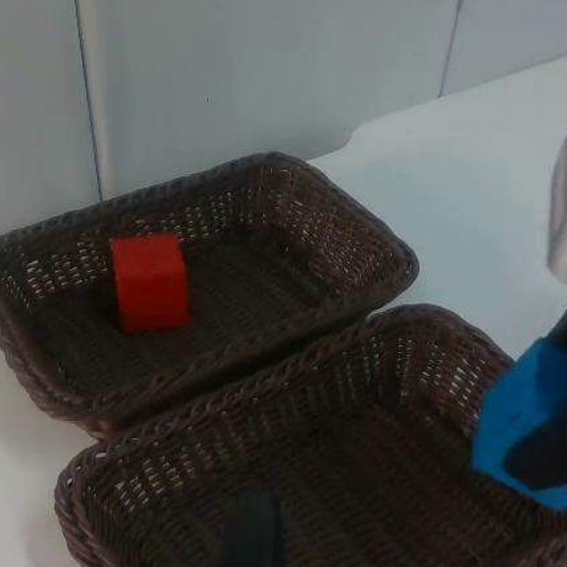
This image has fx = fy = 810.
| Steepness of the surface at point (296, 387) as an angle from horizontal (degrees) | 71° |
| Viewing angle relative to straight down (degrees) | 48° |
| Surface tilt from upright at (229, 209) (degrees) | 17° |
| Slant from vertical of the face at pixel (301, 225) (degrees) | 28° |
